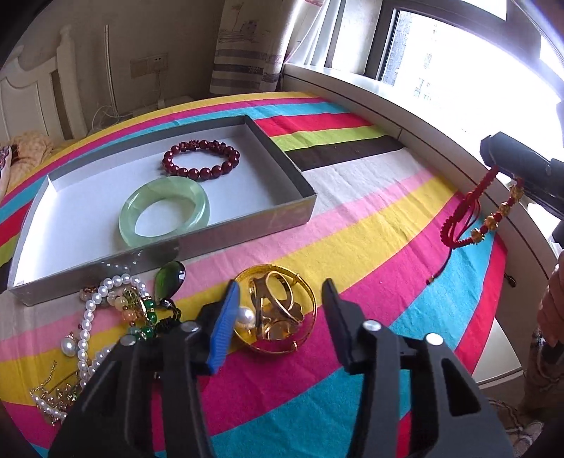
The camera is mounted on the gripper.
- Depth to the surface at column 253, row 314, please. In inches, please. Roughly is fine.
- 5 inches
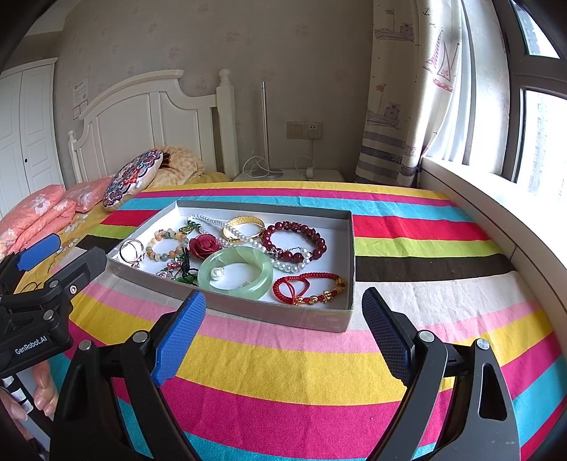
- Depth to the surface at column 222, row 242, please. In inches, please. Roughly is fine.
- 11 inches
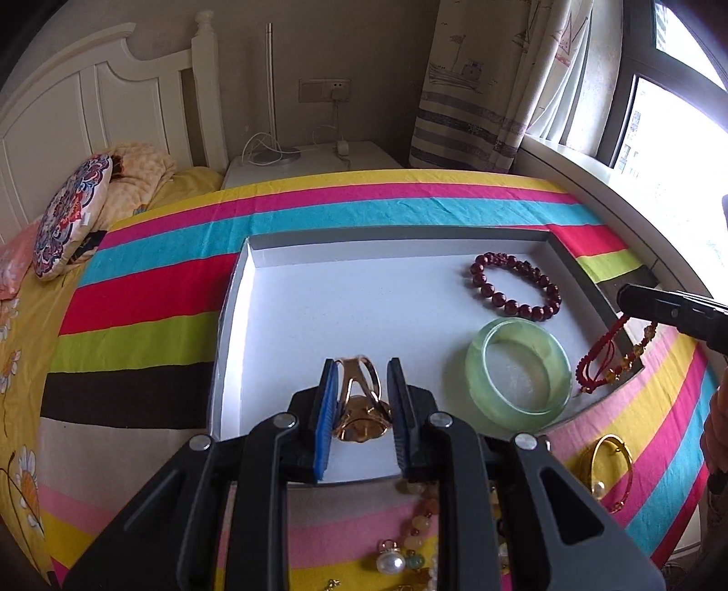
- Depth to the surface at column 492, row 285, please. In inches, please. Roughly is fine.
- 9 inches
